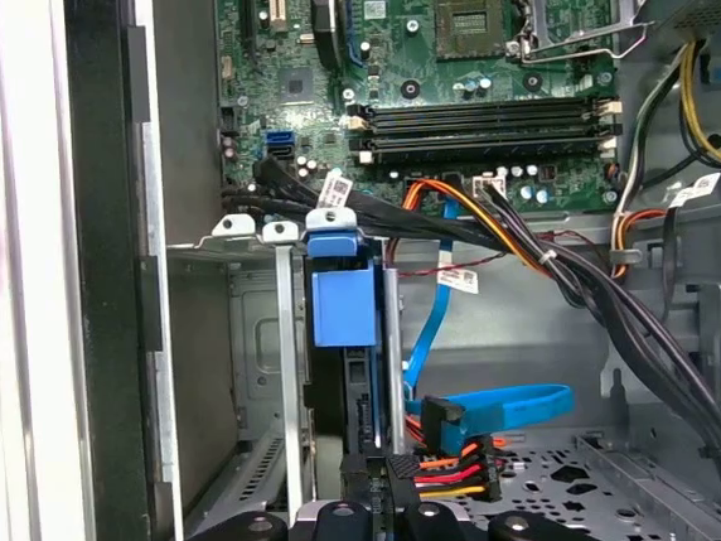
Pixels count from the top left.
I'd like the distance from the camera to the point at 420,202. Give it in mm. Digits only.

292

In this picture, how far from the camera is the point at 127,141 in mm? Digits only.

160

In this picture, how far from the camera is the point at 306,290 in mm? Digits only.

175

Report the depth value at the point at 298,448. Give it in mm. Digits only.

176

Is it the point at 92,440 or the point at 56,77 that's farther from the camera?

point at 56,77

